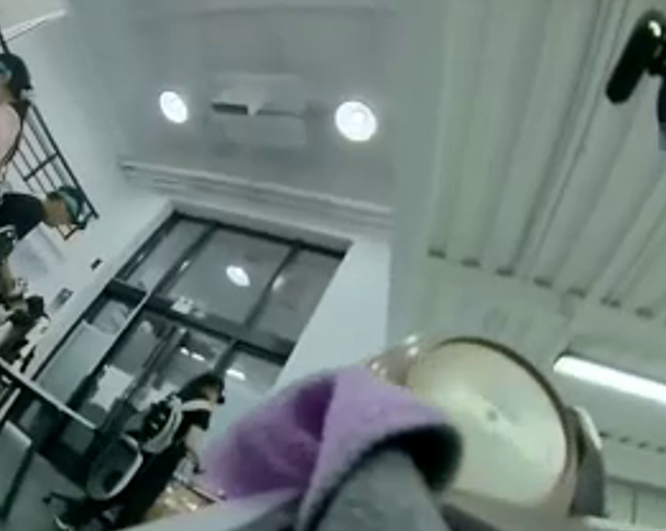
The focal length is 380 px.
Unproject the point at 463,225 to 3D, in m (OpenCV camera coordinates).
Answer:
(0.839, -0.264, 2.418)

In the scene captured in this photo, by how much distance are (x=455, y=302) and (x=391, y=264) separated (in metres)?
0.768

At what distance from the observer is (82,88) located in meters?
5.782

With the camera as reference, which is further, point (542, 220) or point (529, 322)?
point (529, 322)

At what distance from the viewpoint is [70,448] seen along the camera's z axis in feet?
13.163

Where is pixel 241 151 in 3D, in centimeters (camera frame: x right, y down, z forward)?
(-157.7, -196.4, 649.4)

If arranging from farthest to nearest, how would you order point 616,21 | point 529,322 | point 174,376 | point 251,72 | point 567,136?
point 251,72 → point 174,376 → point 529,322 → point 567,136 → point 616,21

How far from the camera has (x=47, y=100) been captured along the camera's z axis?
17.202ft

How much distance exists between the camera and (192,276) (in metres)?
5.932

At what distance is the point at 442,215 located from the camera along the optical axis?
7.985 ft

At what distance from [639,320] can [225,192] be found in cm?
606.6

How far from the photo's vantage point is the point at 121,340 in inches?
202.47

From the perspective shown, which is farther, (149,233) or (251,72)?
(149,233)

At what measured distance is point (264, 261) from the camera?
6.040 m

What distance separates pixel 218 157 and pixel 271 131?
4.655 feet

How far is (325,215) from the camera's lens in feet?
19.688

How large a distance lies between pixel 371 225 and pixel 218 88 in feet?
10.748
